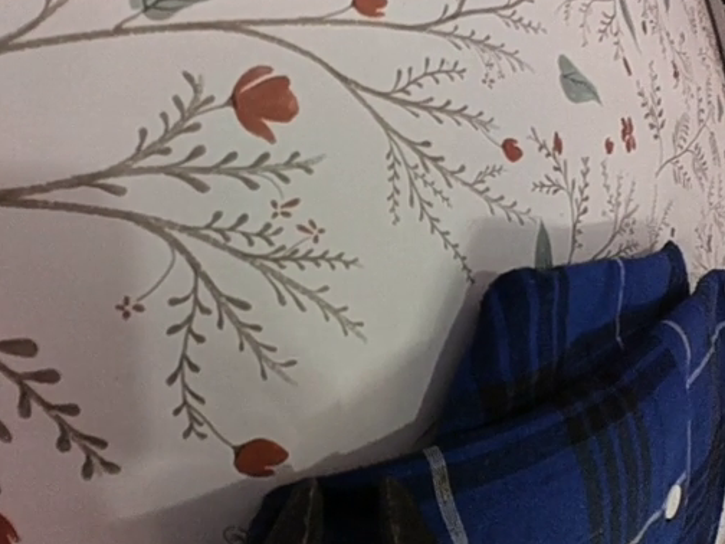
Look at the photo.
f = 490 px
How much should the hand move in the plane at right angles to the fingers to point right at the white button? Answer in a sentence.
Answer:
You'd go 11.6 centimeters right and 5.0 centimeters down.
Quick one: is the plaid leftward of the tool tip? Answer yes or no.
Answer:
no
What forward advance puts the fingertips level with the plaid? Tell me briefly.
Answer:
Something like 2.7 centimeters.
Determine the axial distance between the fingertips and the white button. Tell me briefly.
Answer:
1.9 centimeters in the pointing direction.
